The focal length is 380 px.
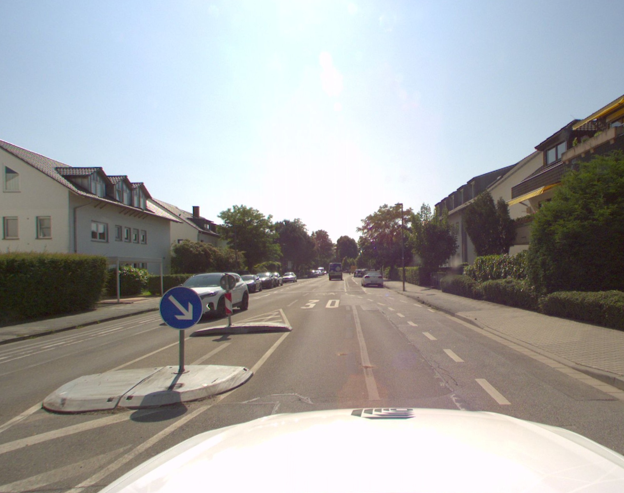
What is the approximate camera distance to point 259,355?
7.33 m

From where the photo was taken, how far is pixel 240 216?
178ft

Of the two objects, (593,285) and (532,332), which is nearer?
(532,332)

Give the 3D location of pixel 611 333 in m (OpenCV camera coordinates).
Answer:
(6.27, 1.79, 6.85)

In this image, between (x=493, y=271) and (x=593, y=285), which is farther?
(x=493, y=271)

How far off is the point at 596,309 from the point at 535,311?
130 inches

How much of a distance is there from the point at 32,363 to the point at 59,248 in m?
22.0

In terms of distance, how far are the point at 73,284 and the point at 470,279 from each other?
17412 millimetres

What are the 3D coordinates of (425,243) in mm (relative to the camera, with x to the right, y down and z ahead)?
(9541, -211, 30091)

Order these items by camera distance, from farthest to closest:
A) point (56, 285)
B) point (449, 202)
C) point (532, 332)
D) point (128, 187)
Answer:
1. point (449, 202)
2. point (128, 187)
3. point (56, 285)
4. point (532, 332)

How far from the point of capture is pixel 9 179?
2849 cm

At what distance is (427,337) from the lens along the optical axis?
8.31 m

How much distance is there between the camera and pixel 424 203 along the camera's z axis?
1162 inches

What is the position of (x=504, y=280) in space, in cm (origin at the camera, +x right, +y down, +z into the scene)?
(718, 122, 1289)

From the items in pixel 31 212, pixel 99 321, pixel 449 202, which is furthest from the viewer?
pixel 449 202

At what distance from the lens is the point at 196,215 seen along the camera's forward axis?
59.1 metres

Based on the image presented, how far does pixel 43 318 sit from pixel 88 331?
432cm

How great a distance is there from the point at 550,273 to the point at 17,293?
57.8 feet

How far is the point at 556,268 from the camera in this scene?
978 centimetres

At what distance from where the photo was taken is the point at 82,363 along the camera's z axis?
8.08 meters

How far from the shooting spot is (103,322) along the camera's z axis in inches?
610

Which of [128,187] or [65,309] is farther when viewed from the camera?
[128,187]

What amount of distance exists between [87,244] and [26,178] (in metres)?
5.16
